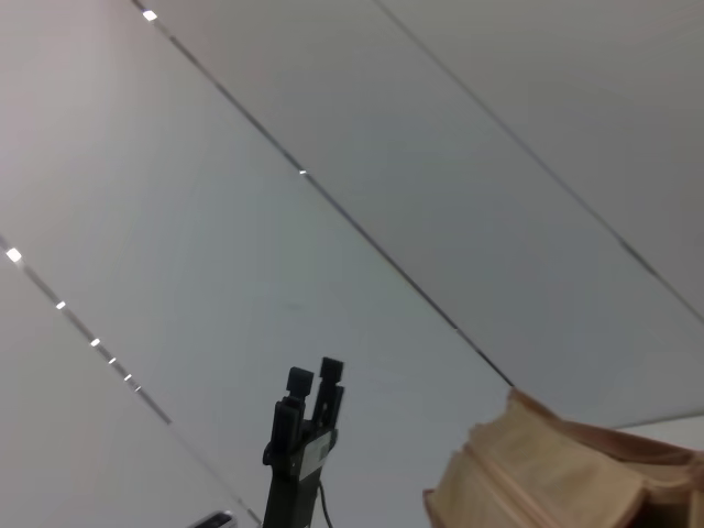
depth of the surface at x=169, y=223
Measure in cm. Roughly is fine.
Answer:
Around 99 centimeters
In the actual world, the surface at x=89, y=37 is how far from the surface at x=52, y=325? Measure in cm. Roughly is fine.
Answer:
Around 46 centimeters
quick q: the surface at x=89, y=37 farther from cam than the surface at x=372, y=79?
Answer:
Yes
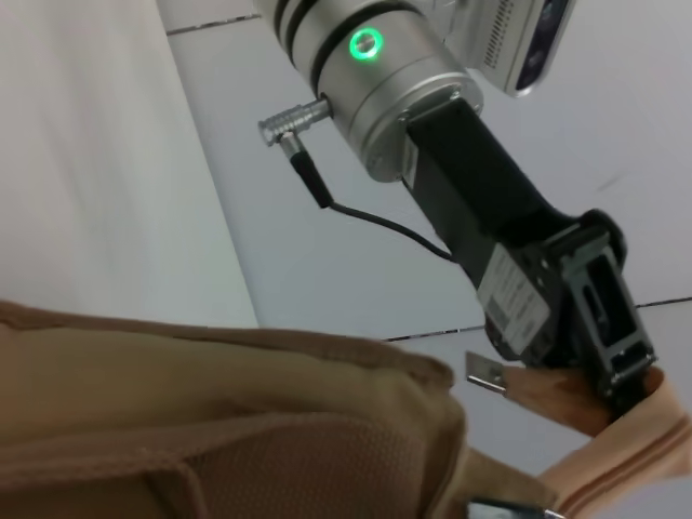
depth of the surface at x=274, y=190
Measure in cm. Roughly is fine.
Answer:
Around 75 centimeters
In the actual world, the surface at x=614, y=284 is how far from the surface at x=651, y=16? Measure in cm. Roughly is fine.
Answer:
Around 58 centimeters
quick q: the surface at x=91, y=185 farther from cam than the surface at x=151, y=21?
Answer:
No
